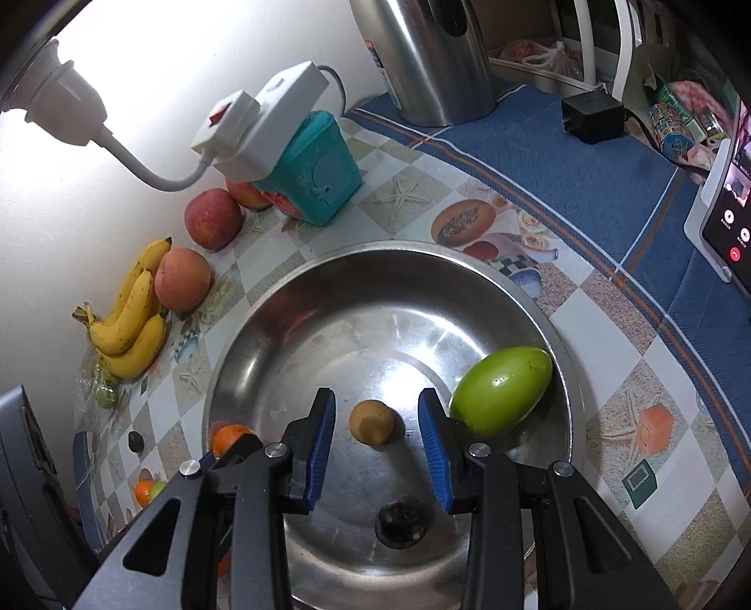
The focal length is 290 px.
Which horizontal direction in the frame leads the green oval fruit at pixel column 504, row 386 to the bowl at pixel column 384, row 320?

Left.

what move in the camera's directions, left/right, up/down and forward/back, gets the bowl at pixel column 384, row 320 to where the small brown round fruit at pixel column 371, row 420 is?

Left: 0.01 m, then down: 0.05 m, then back: 0.04 m.

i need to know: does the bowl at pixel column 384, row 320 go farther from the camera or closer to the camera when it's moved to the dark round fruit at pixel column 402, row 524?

Closer.

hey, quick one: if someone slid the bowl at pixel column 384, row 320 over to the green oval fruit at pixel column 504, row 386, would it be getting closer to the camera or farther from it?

Closer.

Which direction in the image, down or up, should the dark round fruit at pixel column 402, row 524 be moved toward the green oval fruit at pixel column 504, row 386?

Up.

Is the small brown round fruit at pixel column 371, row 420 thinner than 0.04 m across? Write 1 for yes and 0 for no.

1

